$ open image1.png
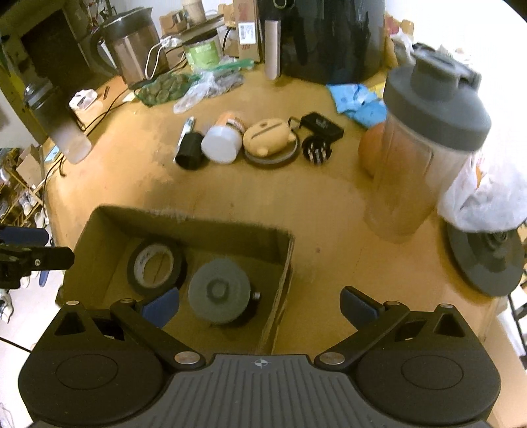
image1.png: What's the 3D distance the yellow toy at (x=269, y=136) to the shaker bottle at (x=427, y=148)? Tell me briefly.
approx 22.5 centimeters
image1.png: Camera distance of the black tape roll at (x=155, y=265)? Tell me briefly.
28.1 centimeters, roughly.
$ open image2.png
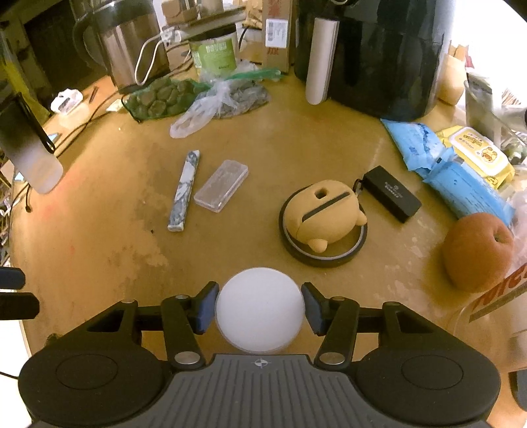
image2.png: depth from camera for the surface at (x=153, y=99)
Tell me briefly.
It's roughly 36.2 centimeters from the lens.
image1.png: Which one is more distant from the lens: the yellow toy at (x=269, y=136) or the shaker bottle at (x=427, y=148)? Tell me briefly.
The yellow toy lies farther out.
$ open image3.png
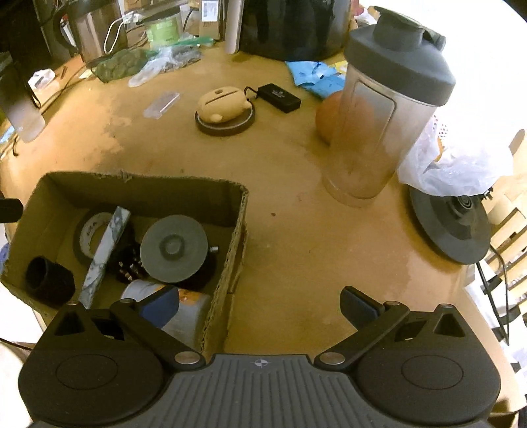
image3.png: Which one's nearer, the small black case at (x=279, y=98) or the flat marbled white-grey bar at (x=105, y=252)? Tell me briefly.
Going with the flat marbled white-grey bar.
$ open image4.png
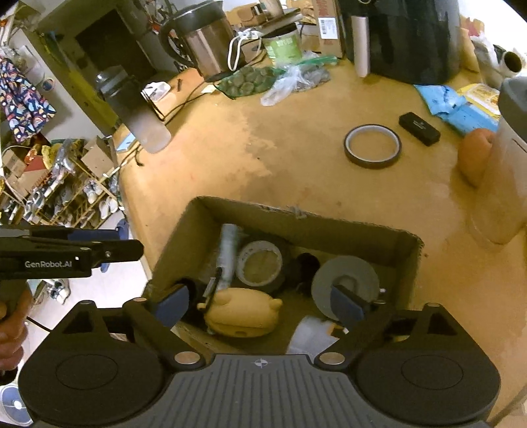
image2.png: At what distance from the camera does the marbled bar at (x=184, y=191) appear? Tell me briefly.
Approximately 26.8 centimeters.
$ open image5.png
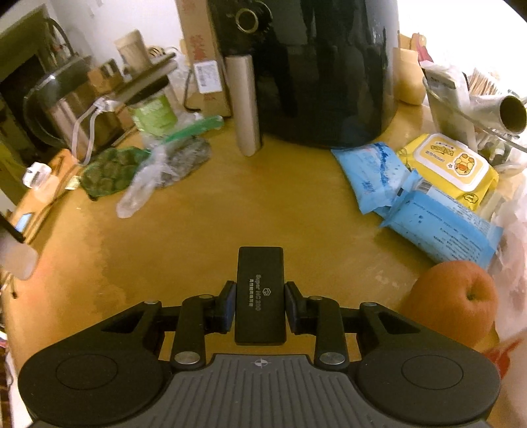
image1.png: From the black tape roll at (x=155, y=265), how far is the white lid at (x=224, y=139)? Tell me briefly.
I get 18.9 centimeters.
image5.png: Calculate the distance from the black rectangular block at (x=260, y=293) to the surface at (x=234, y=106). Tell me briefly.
It's about 23.5 centimeters.
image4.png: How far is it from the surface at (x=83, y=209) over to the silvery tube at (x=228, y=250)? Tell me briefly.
Estimated: 207.2 centimeters.
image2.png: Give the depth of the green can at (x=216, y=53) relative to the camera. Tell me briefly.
Its depth is about 38.0 centimeters.
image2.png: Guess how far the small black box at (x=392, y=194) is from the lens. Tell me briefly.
Its depth is about 23.7 centimeters.
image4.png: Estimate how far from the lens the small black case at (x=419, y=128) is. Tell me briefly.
Close to 29.6 centimeters.
